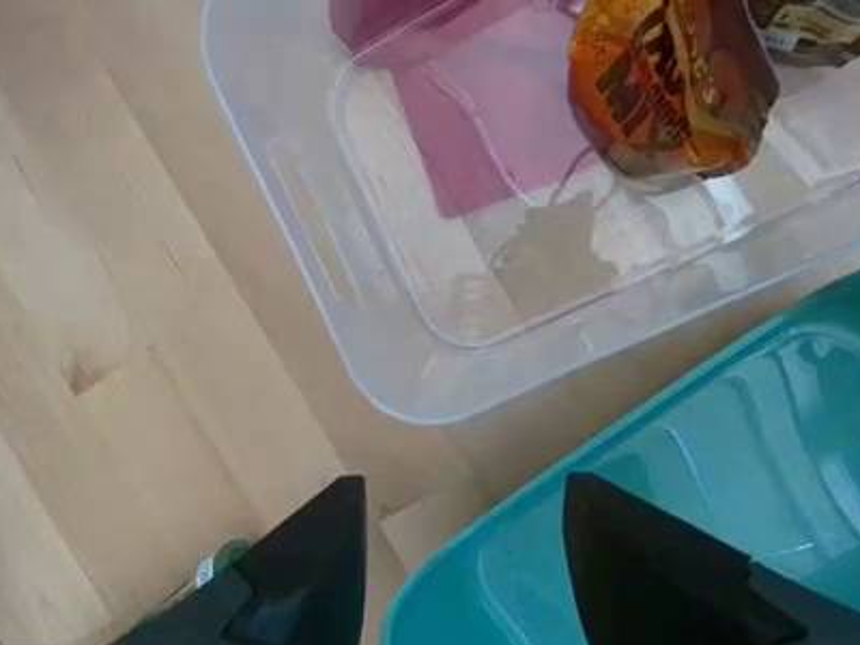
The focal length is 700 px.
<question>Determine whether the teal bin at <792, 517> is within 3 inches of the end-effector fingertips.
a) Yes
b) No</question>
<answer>b</answer>
